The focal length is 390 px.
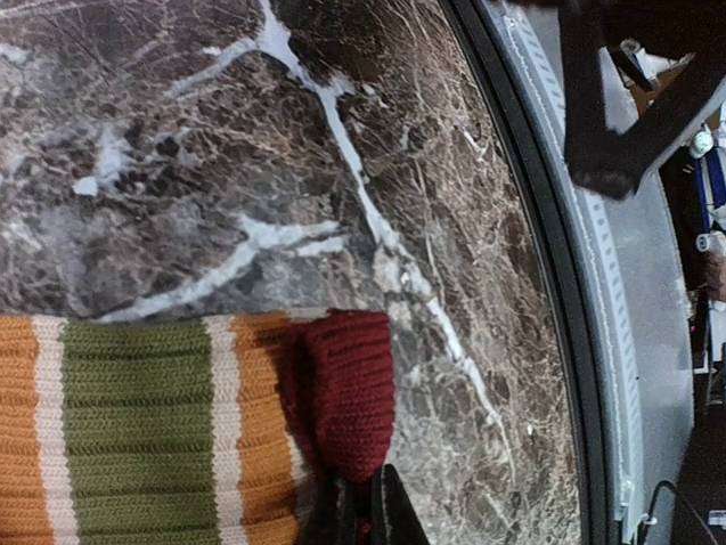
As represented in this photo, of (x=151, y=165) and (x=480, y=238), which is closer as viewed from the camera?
(x=151, y=165)

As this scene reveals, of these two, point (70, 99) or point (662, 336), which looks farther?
point (662, 336)

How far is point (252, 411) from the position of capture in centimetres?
8.2

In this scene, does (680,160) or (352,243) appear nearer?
(352,243)

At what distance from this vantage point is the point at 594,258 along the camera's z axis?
0.728 ft

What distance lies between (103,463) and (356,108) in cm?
12.6

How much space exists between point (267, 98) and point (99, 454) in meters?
0.102

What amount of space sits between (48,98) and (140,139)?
2.9 cm

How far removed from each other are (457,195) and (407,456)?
98mm

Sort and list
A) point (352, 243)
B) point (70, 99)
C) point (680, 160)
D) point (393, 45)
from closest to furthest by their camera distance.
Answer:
1. point (70, 99)
2. point (352, 243)
3. point (393, 45)
4. point (680, 160)

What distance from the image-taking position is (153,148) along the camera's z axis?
8.4 centimetres

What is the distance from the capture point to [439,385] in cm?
12.7

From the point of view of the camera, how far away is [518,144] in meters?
0.192

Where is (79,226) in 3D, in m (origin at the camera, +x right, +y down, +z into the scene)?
(-0.063, -0.010, 0.071)

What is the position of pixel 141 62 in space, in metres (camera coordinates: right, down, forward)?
(-0.060, -0.057, 0.084)

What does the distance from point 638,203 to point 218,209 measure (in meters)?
0.419

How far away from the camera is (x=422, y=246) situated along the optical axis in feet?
0.435

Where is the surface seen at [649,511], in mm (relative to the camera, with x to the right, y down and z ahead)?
(293, 242, 272)

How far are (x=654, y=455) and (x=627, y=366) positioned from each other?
15.3 cm

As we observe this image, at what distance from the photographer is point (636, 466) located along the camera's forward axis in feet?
0.802

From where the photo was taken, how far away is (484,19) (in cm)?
20.8

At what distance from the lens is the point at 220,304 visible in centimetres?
8.9

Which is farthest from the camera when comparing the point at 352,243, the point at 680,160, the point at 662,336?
the point at 680,160
